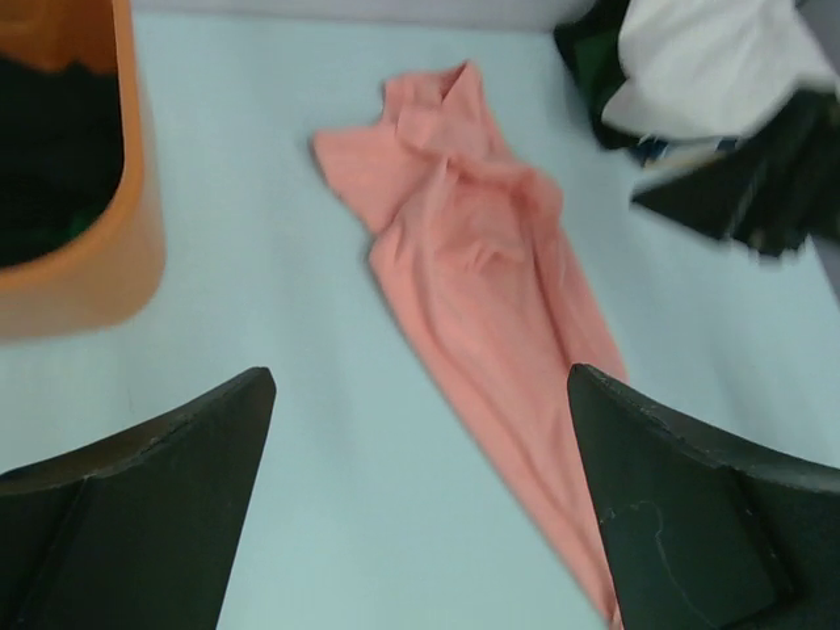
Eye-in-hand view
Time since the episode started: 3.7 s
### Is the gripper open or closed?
The gripper is open.

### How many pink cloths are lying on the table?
Just one

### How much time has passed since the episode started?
3.7 seconds

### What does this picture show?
A crumpled pink cloth lies on a pale tabletop, with part of an orange-brown container at the left, dark and white items at the upper right, and two dark gripper fingers in the foreground.

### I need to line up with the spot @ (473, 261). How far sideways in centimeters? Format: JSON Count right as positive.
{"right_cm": 5.3}

